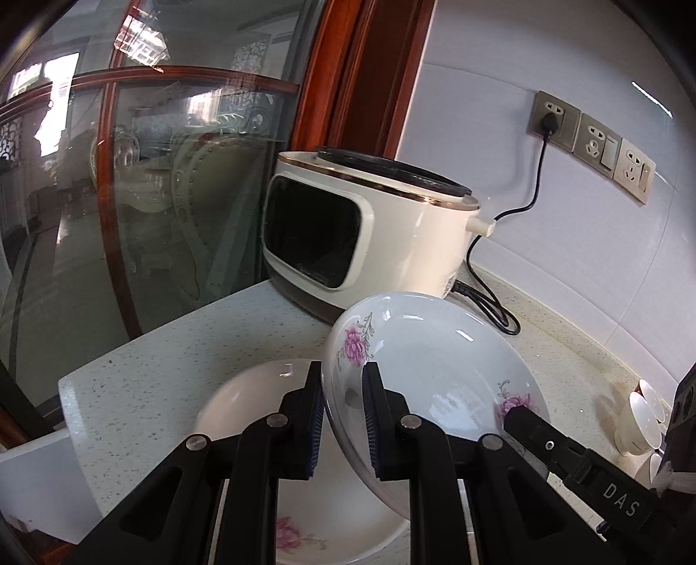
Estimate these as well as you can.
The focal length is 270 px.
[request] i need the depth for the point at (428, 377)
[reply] 160 millimeters
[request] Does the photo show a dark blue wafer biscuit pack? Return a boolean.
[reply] false
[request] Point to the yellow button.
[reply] not in the image
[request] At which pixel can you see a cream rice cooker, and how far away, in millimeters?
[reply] (370, 243), 212 millimeters
